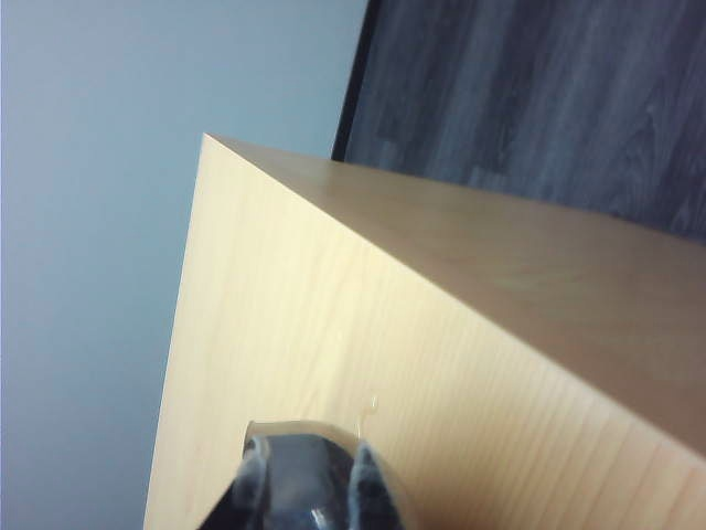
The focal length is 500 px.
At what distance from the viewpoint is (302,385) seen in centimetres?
29.4

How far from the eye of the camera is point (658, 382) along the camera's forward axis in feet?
0.510

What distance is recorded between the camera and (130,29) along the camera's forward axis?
1.450 meters

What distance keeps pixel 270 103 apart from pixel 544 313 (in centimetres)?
165.4

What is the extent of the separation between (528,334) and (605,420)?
1.60 inches

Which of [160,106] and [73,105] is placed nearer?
[73,105]

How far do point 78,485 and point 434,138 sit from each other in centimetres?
169.5

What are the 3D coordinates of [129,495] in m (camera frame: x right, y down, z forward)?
(-0.859, 0.866, 1.885)

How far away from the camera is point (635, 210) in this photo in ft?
3.192

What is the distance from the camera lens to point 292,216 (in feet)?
1.085

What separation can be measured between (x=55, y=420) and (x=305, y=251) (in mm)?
1747

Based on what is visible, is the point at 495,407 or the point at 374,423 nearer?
the point at 495,407

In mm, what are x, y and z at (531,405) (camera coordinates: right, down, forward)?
(52, 43, 153)

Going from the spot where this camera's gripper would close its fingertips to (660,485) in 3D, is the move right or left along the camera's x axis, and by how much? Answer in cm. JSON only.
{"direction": "right", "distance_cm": 8.0}

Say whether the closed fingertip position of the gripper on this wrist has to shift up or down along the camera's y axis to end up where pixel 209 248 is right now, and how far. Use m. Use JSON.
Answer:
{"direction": "up", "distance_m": 0.052}

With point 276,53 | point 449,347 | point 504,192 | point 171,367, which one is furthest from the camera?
point 276,53

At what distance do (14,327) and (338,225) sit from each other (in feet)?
5.355

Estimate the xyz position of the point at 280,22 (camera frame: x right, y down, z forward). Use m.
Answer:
(-0.257, -0.788, 1.650)

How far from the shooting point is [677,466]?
0.380ft

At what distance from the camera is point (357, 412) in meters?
0.238

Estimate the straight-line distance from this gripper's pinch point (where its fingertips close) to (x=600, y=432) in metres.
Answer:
0.082

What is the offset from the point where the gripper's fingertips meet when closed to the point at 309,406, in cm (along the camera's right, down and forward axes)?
(-1.9, 4.4, 18.9)

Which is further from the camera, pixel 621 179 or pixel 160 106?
pixel 160 106

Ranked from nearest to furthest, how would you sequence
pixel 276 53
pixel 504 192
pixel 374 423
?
pixel 374 423 < pixel 504 192 < pixel 276 53

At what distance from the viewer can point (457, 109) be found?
56.66 inches

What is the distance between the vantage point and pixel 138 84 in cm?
150.1

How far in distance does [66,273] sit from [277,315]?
1.475 m
